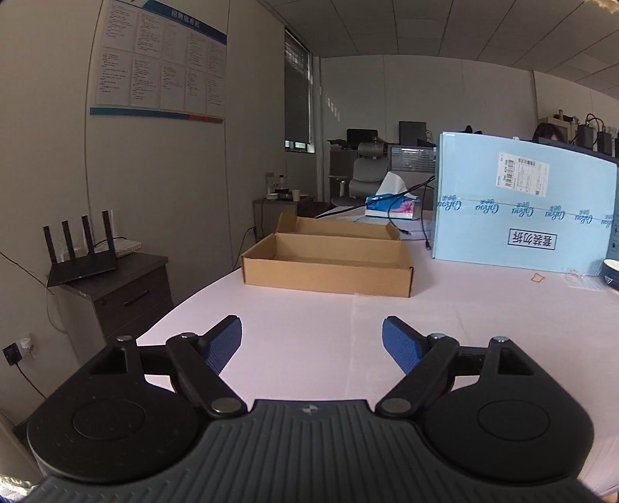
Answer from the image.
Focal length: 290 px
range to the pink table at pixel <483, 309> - 0.38 metres.
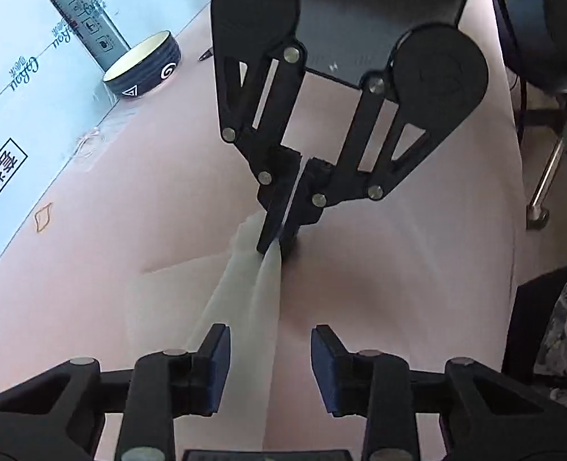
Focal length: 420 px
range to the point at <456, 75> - 0.15 metres.
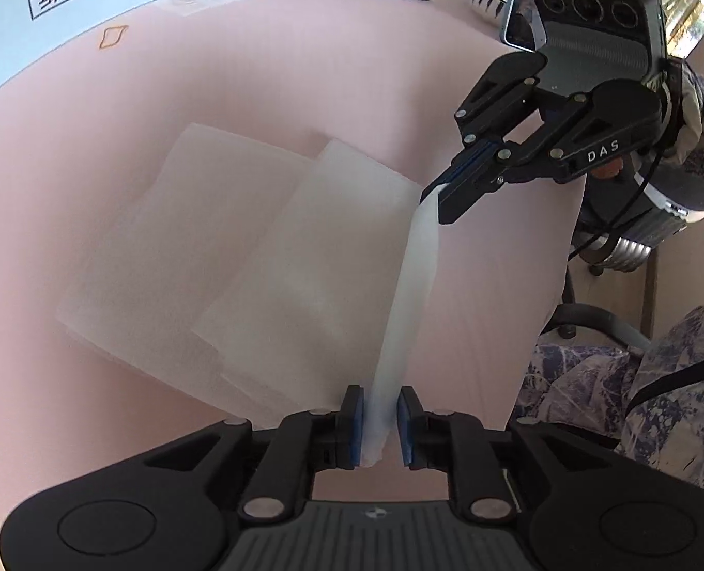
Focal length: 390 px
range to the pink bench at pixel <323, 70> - 0.28 metres.
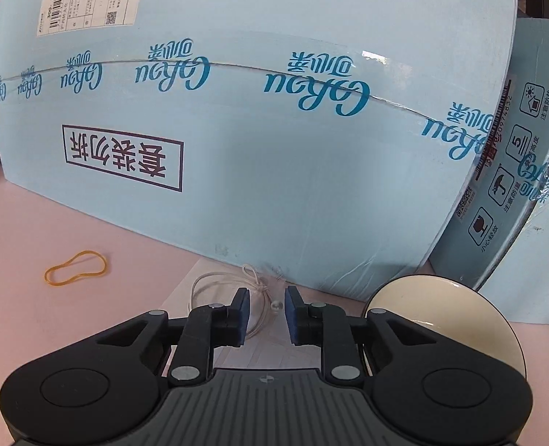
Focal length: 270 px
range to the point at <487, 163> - 0.18 metres.
